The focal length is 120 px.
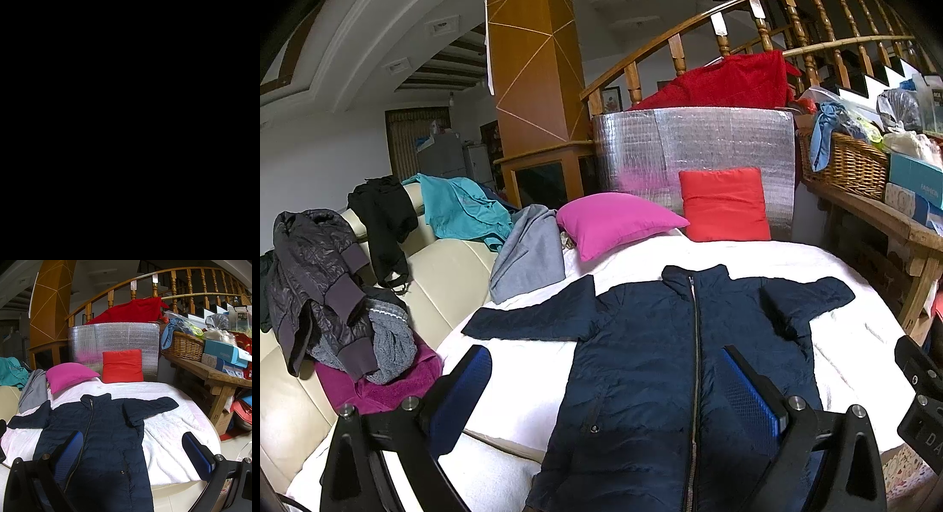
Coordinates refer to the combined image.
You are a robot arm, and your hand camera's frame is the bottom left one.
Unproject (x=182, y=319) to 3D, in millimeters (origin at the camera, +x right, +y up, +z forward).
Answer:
(440, 543, 765)

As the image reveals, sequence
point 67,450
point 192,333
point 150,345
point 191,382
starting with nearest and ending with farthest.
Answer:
point 67,450, point 192,333, point 191,382, point 150,345

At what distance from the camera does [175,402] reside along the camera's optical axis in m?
0.67

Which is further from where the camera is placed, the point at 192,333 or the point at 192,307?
the point at 192,307

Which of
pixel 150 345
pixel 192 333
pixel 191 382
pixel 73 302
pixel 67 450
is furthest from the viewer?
pixel 73 302

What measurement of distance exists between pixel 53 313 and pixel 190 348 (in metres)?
1.35

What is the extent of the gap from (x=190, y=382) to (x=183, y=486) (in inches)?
40.95

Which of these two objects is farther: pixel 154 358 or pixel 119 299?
pixel 119 299

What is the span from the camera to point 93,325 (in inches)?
45.25

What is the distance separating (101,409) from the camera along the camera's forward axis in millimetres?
624

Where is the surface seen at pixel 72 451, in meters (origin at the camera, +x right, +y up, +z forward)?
(-0.048, -0.055, 0.084)

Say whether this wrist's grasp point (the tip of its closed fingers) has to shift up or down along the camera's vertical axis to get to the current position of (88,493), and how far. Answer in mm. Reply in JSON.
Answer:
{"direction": "down", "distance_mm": 242}

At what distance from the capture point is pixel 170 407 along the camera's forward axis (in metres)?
0.64

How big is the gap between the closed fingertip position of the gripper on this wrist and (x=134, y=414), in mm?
390

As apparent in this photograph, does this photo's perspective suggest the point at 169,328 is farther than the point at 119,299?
No

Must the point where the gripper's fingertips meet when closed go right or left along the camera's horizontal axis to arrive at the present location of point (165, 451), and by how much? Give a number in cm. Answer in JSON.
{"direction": "right", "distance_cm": 14.2}

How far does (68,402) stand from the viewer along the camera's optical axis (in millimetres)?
746

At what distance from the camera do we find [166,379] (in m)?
1.42

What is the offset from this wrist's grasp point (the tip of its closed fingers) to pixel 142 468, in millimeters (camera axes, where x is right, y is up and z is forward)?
(43, -217, 188)

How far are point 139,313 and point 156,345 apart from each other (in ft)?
1.33

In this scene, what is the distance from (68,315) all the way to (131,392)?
48.20 inches

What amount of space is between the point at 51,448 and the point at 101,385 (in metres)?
0.70

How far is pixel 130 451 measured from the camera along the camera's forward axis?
37.9cm

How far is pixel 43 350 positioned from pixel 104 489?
1.33m

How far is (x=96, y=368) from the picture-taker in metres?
1.37

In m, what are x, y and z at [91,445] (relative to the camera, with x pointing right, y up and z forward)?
(-0.131, -0.221, 0.395)

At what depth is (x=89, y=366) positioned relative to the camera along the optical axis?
4.422 feet
